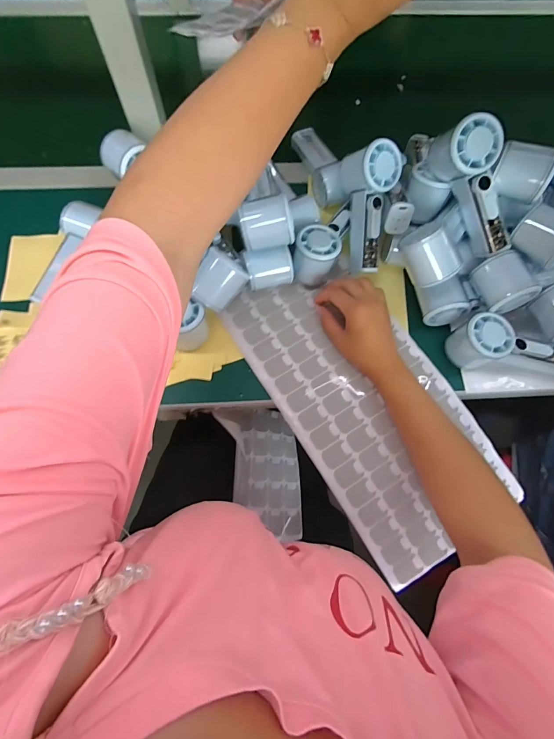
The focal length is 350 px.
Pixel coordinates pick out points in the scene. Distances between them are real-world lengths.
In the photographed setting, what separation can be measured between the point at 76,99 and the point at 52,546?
6.901 feet

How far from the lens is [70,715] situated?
13.0 centimetres

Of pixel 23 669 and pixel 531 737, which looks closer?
pixel 23 669

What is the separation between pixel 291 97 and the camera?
0.833 ft

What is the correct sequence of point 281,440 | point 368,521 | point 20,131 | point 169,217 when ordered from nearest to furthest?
point 169,217 → point 368,521 → point 281,440 → point 20,131

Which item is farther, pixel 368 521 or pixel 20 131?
pixel 20 131

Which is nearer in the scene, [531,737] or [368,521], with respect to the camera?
[531,737]

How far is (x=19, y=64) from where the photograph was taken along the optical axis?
1379mm

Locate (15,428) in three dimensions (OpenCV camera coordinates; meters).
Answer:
(-0.116, 0.026, 0.156)

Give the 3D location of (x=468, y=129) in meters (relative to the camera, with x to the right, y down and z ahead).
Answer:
(0.203, -0.254, 0.372)

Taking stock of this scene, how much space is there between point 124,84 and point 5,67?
158.5cm

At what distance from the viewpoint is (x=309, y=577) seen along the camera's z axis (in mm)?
299

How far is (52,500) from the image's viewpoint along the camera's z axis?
15.1 centimetres

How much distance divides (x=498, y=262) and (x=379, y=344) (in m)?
0.176

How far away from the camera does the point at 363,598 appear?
0.278 metres

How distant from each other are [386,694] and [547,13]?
1099mm

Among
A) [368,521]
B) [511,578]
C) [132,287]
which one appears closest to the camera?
[132,287]

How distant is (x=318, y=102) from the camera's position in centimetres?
88.7

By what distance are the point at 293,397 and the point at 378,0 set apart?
1.171 ft

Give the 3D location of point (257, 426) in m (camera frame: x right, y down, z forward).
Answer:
(-0.031, 0.090, 0.566)

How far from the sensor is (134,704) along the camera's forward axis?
0.147m

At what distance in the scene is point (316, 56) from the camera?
0.808ft

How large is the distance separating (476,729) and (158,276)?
0.343 meters
